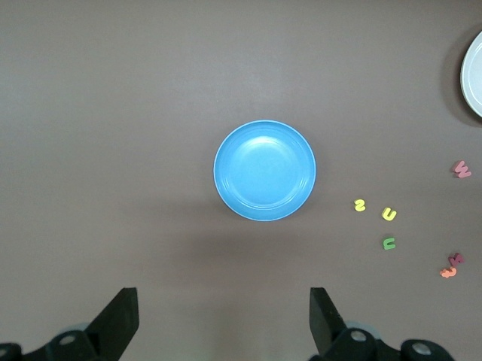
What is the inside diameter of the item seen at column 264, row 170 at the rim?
18.5cm
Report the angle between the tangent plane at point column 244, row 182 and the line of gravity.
89°
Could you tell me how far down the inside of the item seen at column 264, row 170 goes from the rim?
1.7cm
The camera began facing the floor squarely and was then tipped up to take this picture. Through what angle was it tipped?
8°
